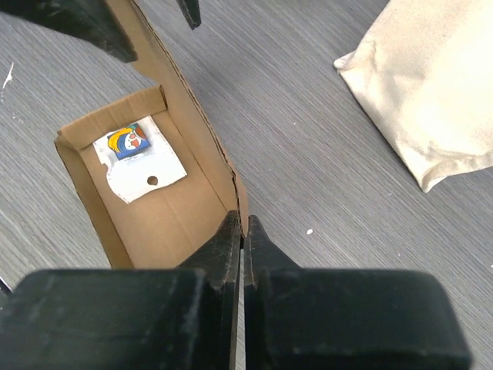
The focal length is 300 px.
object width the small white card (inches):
2
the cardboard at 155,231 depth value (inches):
9
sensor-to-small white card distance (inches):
9
